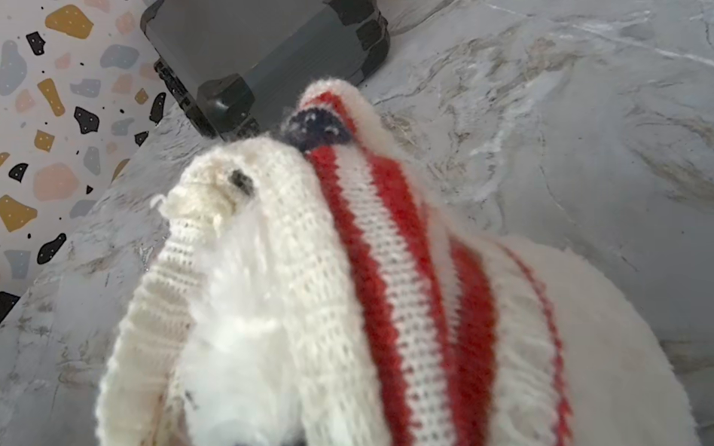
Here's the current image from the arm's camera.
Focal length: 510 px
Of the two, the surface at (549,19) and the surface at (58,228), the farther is the surface at (58,228).
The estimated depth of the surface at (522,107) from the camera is 472 mm.
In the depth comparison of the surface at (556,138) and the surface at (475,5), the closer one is the surface at (556,138).
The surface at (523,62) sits 501 mm from the camera.
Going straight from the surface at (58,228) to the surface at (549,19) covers 657 mm.
